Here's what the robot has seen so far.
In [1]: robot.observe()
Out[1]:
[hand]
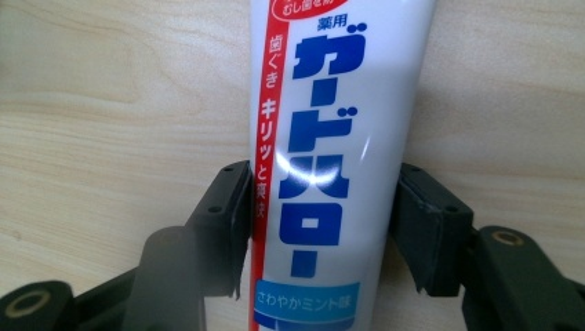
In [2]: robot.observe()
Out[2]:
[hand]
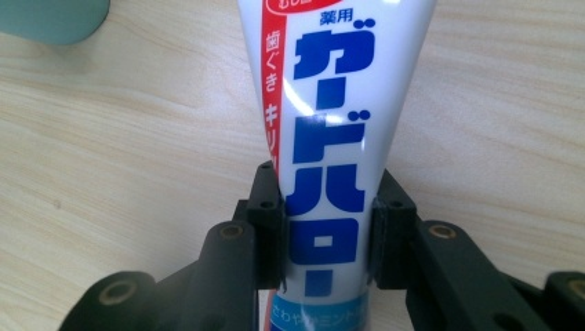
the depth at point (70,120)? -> 7.0 inches
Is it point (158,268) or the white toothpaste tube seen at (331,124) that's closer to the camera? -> The white toothpaste tube seen at (331,124)
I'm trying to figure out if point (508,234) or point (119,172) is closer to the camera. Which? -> Point (508,234)
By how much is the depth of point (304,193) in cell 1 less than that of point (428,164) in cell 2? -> 2.4 inches
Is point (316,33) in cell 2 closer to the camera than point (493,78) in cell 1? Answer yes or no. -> Yes
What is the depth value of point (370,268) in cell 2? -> 3.3 inches
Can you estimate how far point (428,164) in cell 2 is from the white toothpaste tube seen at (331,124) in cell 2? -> 3.1 inches
